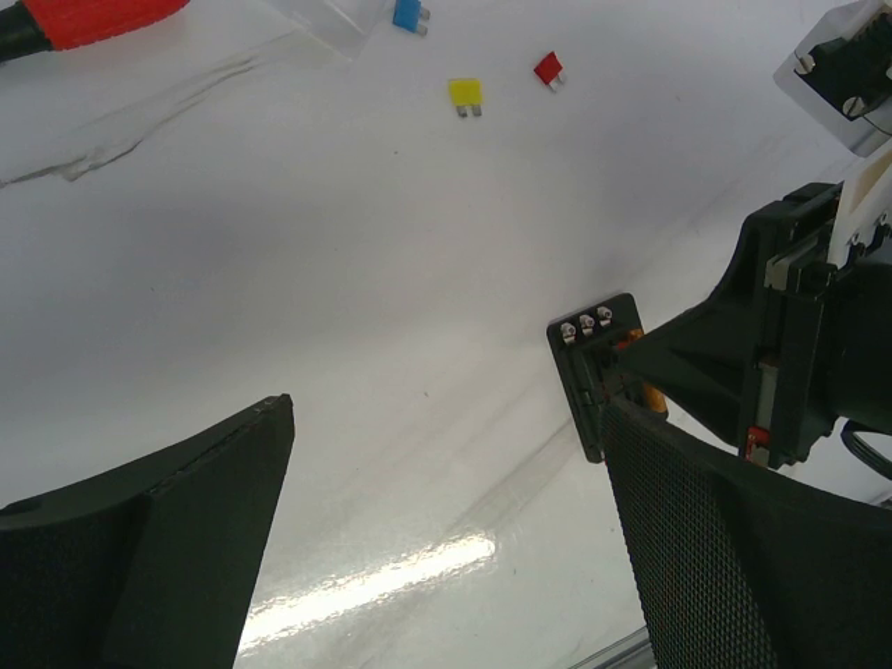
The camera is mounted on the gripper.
Does the red fuse at pixel (549, 70) lie closer than 40 cm to the tips of the claw? Return a boolean.

True

Does the blue fuse at pixel (404, 21) lie closer than 40 cm to the tips of the claw? Return a boolean.

True

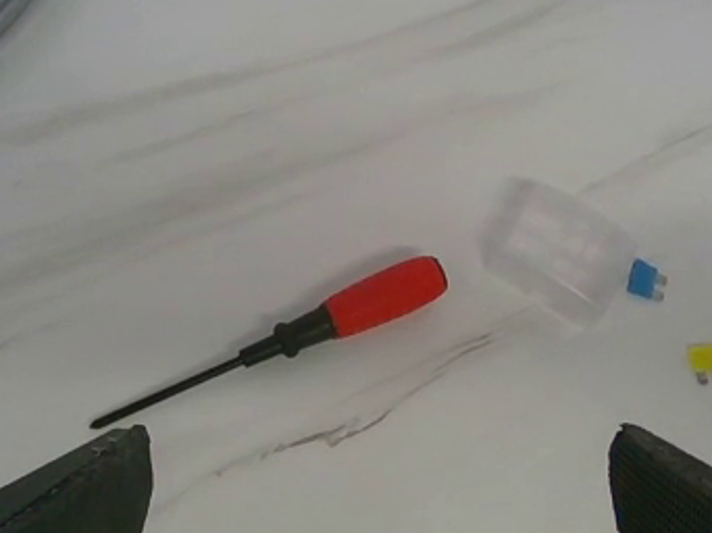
Does the red-handled screwdriver at pixel (409, 284) lie closer than 50 cm to the tips of the claw? Return a boolean.

True

Does the blue fuse at pixel (644, 277) lie closer than 16 cm to the tips of the claw? Return a boolean.

False

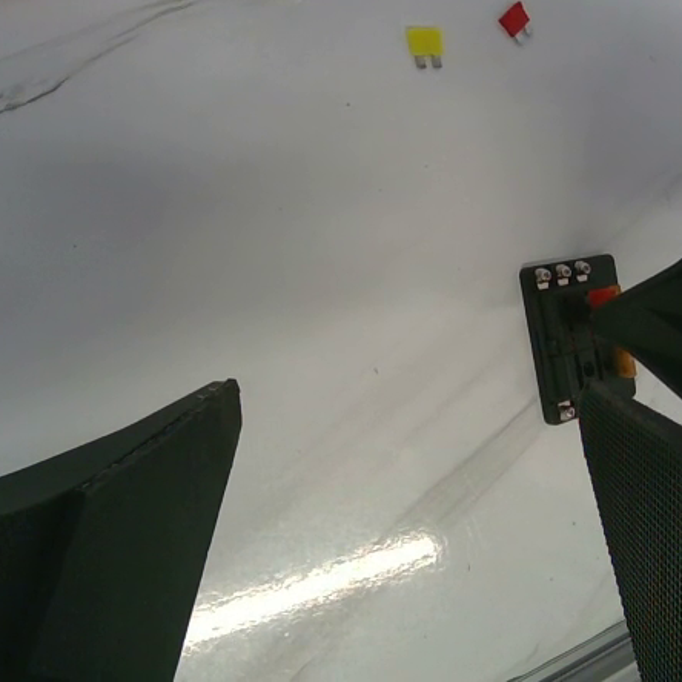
Does the red fuse at pixel (516, 20) lie closer than 13 cm to the tips of the claw? Return a boolean.

False

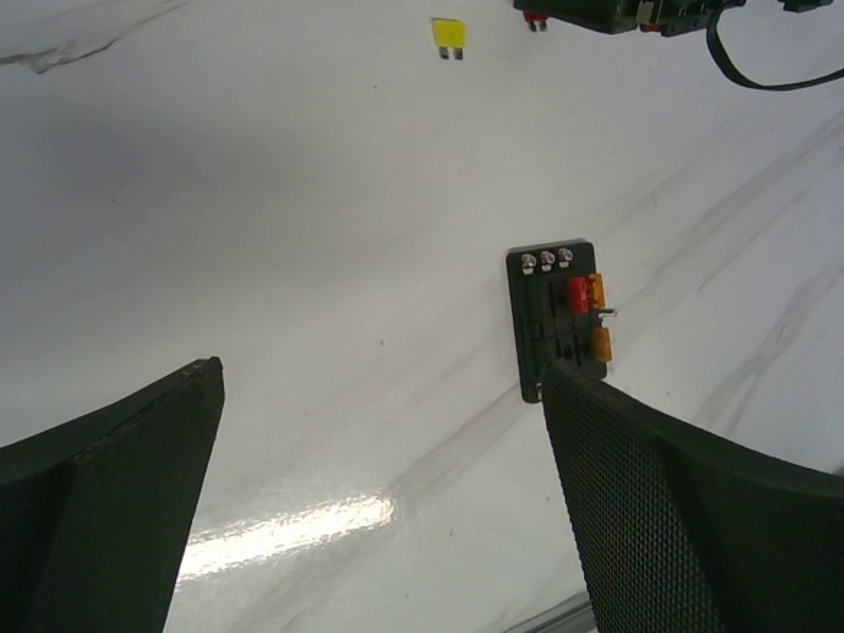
Does the yellow fuse at pixel (447, 31) lie closer than 50 cm to the tips of the claw? Return a boolean.

True

